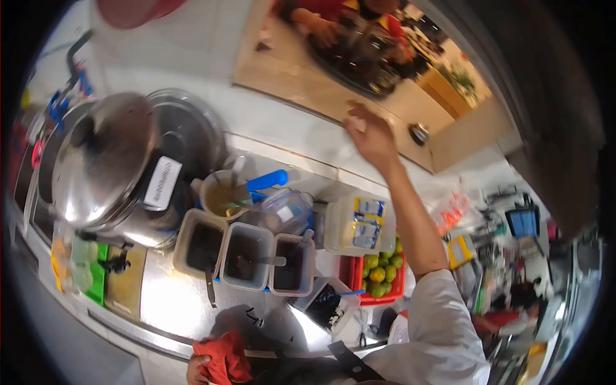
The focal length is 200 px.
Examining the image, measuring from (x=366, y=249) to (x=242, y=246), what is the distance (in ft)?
1.103

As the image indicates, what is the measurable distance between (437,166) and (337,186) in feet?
1.068

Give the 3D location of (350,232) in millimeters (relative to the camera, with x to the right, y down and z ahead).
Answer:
(93, 89, 446)

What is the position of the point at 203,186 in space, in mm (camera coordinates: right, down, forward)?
(-242, -18, 405)

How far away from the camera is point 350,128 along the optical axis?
35.0 centimetres

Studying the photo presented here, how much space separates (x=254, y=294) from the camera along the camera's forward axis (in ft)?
1.716

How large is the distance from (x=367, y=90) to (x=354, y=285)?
24.49 inches

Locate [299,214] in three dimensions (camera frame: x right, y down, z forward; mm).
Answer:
(-34, 64, 616)

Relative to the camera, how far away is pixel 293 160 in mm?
518

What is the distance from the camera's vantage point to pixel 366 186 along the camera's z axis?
0.612m

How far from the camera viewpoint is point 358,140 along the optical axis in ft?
1.114

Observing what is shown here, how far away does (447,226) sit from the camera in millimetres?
557

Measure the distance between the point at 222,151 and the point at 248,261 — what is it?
302mm

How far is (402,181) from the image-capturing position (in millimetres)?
321

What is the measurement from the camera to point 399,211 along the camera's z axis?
0.343 metres

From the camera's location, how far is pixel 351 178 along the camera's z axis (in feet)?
1.934

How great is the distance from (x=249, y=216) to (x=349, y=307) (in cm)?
40.4
